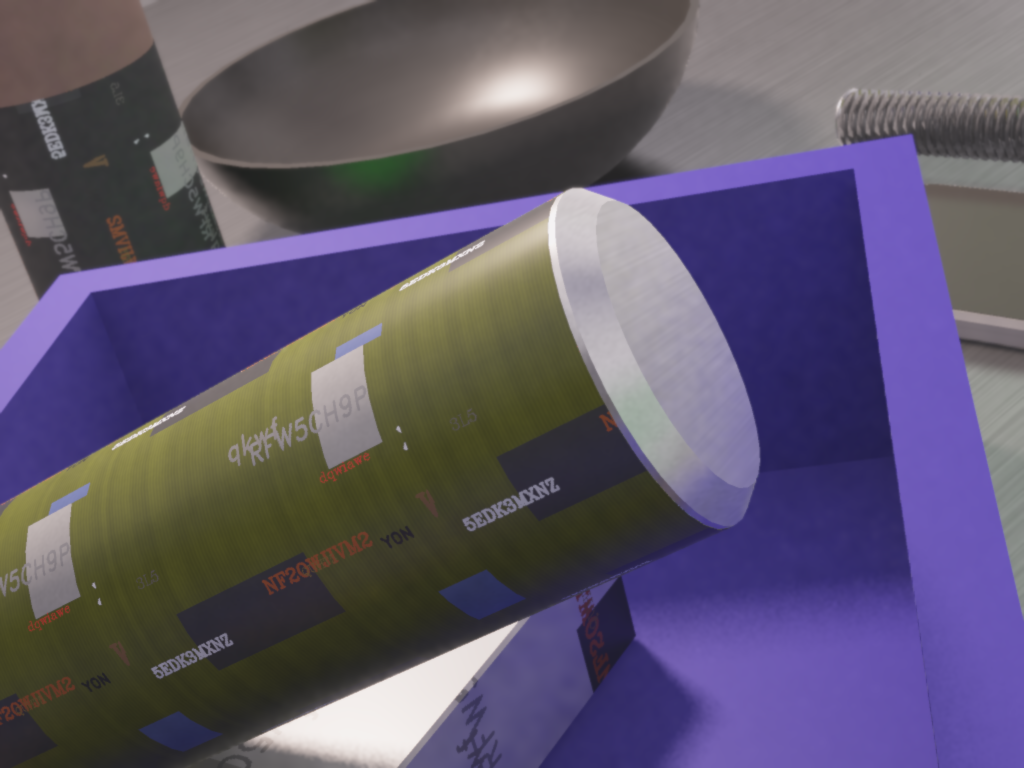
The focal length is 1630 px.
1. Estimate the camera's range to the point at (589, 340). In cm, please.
20.9
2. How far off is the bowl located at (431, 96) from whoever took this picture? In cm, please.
63.0
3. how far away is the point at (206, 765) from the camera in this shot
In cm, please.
28.5
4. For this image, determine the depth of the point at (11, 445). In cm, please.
33.4
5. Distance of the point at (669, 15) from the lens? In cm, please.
57.2
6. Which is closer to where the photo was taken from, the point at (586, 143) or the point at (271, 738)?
point at (271, 738)
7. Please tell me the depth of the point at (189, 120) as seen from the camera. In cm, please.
56.4
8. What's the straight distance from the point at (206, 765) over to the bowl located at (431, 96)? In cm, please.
38.9
